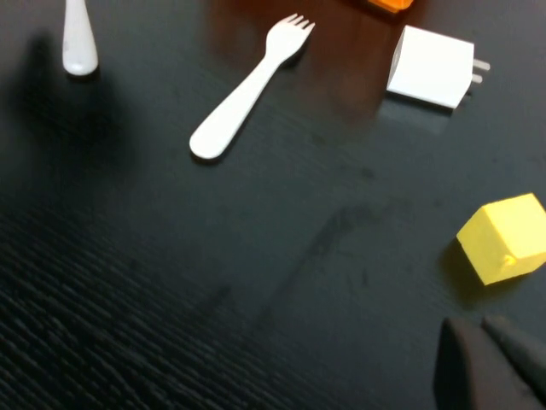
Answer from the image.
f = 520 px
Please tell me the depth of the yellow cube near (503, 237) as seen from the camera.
289 mm
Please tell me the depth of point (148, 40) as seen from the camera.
380 mm
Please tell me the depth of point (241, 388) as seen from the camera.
263 mm
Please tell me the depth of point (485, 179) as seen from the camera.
357 mm
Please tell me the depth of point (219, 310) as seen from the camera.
282 mm
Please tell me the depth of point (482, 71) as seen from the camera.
415 mm
